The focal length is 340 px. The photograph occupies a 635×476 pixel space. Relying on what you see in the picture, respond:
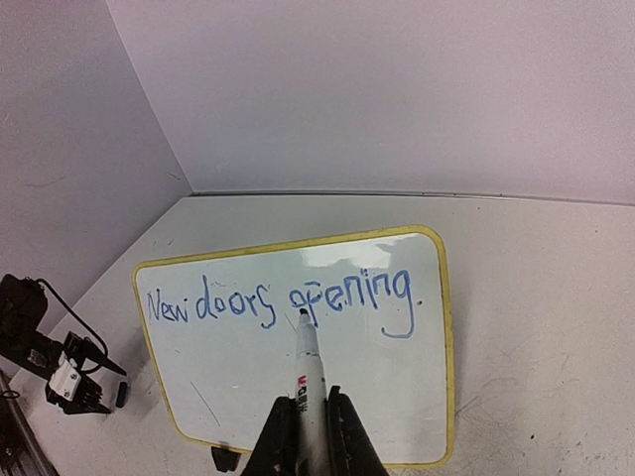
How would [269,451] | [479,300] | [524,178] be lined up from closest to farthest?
[269,451] → [479,300] → [524,178]

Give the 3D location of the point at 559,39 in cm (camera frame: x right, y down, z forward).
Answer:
(36.2, -29.6, 35.0)

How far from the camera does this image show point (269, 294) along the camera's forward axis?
0.27 meters

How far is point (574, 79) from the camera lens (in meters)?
0.37

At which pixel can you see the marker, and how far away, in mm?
(309, 372), 101 mm

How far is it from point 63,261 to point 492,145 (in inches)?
37.64

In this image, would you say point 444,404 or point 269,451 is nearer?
point 269,451

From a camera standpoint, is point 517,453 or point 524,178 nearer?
point 517,453

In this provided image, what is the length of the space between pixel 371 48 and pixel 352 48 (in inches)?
1.36

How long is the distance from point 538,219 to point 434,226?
0.18 m

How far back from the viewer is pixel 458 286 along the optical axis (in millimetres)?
425

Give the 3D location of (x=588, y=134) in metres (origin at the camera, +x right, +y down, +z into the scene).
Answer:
(0.451, -0.174, 0.412)

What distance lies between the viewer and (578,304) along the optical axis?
332mm

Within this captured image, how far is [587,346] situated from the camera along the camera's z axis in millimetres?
288

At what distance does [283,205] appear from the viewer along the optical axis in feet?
2.43

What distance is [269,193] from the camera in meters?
0.87

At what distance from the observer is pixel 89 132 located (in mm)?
719

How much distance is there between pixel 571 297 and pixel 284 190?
667 millimetres
